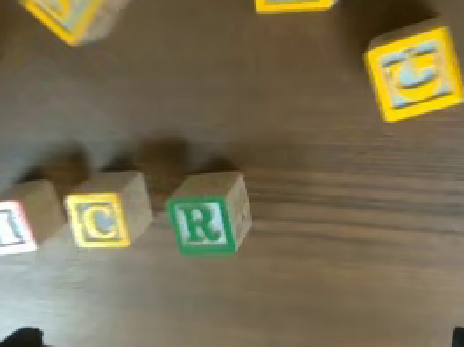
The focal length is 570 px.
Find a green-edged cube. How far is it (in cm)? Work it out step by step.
Location: (209, 205)
Edge pixels: (206, 174), (214, 254)
Span in the image = √((214 − 206)² + (254 − 174)²) = 80 px
Physical span ≈ 3.9 cm
Depth = focal length × physical span ÷ span in the image = 570 × 3.9 ÷ 80 = 27.8 cm
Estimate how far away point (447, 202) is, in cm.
26.2
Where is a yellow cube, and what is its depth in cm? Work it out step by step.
Location: (412, 58)
Edge pixels: (403, 30), (425, 113)
Span in the image = √((425 − 403)² + (113 − 30)²) = 86 px
Physical span ≈ 3.3 cm
Depth = focal length × physical span ÷ span in the image = 570 × 3.3 ÷ 86 = 21.9 cm
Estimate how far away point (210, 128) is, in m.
0.28
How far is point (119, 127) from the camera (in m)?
0.30
